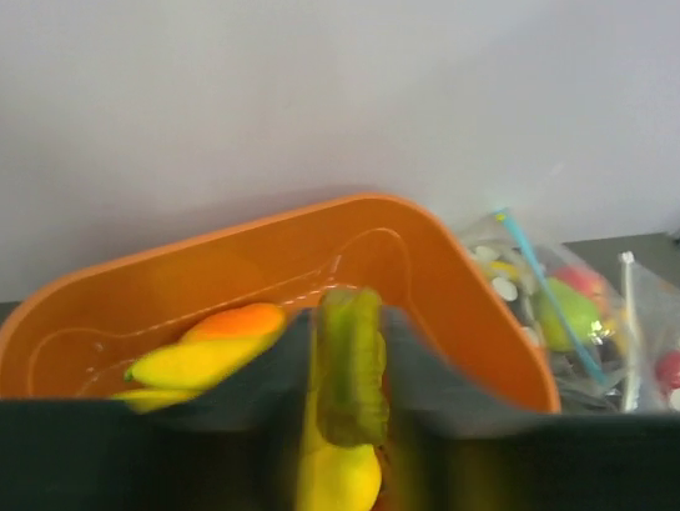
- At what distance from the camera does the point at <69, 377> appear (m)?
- Roughly 0.388 m from the viewpoint.
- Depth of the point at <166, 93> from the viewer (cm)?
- About 34.0 cm.
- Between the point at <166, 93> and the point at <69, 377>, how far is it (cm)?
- Approximately 23.7 cm.
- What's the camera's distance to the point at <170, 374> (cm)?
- It's roughly 40.6 cm from the lens.
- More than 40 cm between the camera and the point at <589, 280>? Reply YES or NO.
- YES.
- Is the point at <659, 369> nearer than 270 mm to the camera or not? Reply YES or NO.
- NO.
